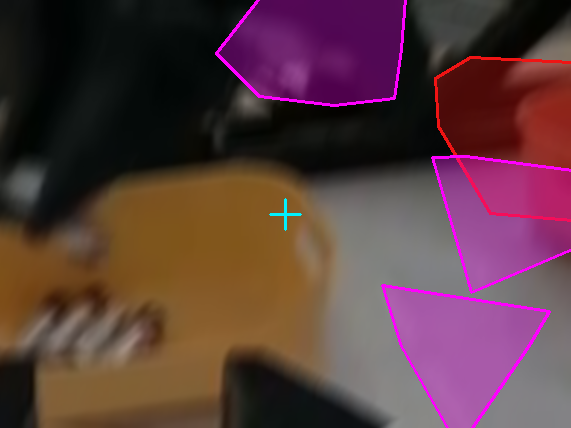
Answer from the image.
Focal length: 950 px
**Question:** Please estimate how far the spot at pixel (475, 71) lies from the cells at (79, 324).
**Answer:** Close to 27.5 cm.

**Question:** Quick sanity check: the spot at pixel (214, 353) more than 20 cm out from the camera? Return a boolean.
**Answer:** True

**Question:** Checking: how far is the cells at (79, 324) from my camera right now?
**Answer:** Approximately 40.8 cm.

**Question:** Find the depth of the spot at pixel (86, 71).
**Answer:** About 27.9 cm.

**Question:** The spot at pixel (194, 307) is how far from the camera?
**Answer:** Roughly 43.3 cm.

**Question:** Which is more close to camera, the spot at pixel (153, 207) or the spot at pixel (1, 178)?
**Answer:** The nearer one is the spot at pixel (1, 178).

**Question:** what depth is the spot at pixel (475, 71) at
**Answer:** Somewhere near 56.2 cm.

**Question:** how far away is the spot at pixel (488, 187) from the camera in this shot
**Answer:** I'd say 54.6 cm.

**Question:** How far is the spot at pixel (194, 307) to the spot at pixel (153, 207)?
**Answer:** approx 4.9 cm

